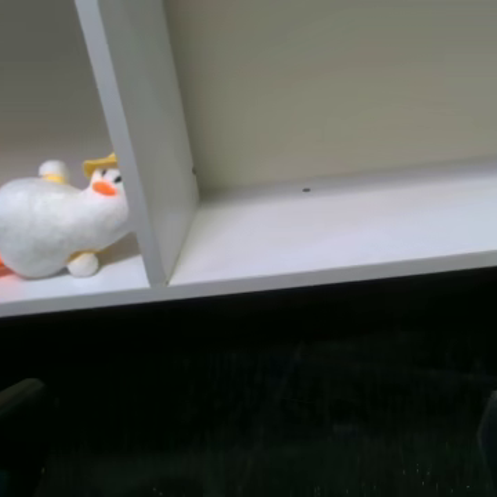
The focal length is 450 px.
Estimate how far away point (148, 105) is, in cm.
32.7
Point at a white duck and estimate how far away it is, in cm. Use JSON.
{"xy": [55, 222], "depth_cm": 33.0}
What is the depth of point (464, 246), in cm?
32.6
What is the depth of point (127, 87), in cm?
28.7
